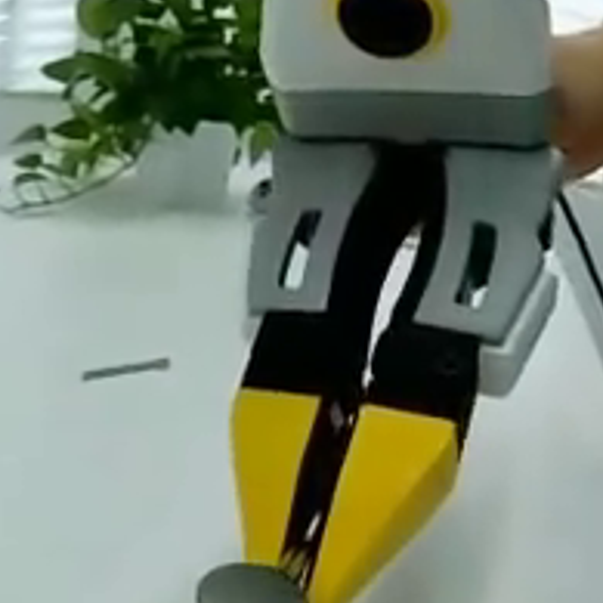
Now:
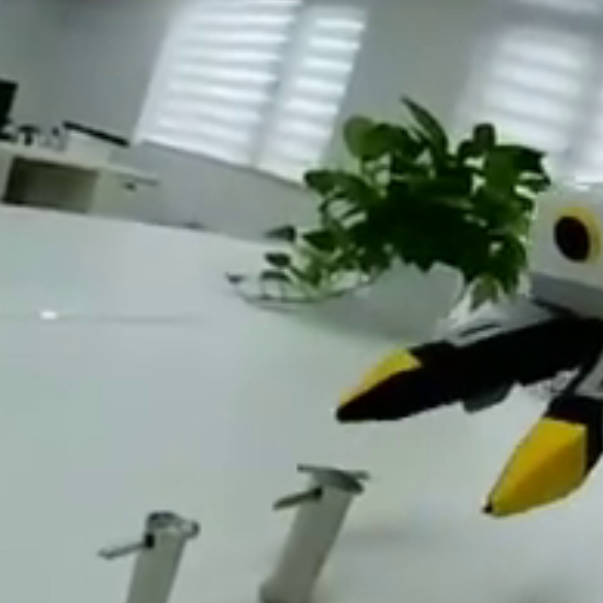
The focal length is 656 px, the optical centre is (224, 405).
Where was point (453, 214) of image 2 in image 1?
[209, 68]
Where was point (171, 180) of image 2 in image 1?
out of view
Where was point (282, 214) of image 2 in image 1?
[34, 120]
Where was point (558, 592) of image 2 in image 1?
hidden
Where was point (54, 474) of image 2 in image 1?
out of view
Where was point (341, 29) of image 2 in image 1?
out of view
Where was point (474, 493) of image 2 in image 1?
hidden
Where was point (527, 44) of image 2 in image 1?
out of view
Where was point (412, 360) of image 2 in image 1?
moved
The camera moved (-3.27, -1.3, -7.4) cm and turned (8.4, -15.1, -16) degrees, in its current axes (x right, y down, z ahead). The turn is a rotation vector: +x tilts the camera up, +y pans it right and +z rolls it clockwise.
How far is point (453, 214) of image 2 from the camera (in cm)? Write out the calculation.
Match in image 1: (209, 68)
Lens distortion: too large to triangulate
Depth ~ 88.2 cm
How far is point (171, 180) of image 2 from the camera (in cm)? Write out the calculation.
Match in image 1: out of view, so can't triangulate
Depth ~ 397.0 cm
